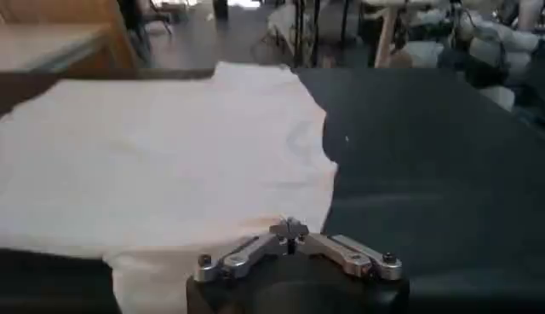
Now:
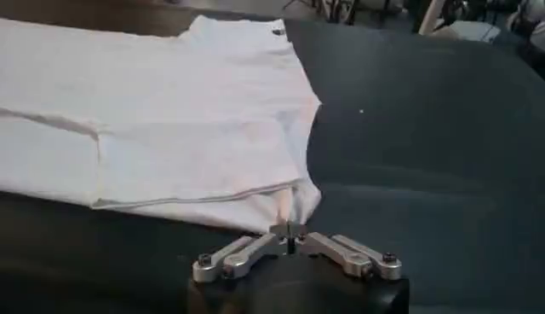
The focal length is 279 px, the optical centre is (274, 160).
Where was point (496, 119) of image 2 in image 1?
[452, 128]
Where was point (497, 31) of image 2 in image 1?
[441, 47]
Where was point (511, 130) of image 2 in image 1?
[464, 136]
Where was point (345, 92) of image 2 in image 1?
[331, 124]
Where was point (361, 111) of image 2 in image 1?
[346, 138]
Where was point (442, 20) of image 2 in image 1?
[393, 45]
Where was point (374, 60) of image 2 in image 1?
[348, 94]
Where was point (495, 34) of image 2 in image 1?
[440, 50]
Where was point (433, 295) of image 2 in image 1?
[431, 266]
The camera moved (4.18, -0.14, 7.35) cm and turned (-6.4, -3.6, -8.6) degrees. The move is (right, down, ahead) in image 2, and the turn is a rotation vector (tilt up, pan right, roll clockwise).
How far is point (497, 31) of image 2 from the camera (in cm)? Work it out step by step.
Same point in image 1: (441, 47)
Lens distortion: small
Without the rotation = (441, 47) rotated by (6.4, 3.6, 8.6) degrees = (494, 34)
Parallax in x = 494 − 497 = -3 px, too small to triangulate
Depth ≈ 238.7 cm
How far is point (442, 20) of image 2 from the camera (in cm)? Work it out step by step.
Same point in image 1: (393, 45)
Lens distortion: small
Without the rotation = (393, 45) rotated by (6.4, 3.6, 8.6) degrees = (441, 25)
Parallax in y = 25 − 20 = 5 px, too small to triangulate
Depth ≈ 163.2 cm
